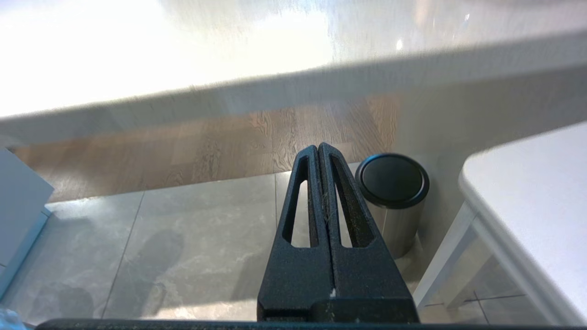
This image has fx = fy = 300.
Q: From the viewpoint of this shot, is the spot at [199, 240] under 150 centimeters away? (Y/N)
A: Y.
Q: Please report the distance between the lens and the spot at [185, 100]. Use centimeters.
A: 30.6
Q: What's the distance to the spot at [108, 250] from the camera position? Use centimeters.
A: 115.3
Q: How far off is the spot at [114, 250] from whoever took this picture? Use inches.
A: 45.3
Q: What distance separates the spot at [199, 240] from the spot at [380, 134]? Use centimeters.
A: 93.0
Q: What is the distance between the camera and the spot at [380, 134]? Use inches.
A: 55.4
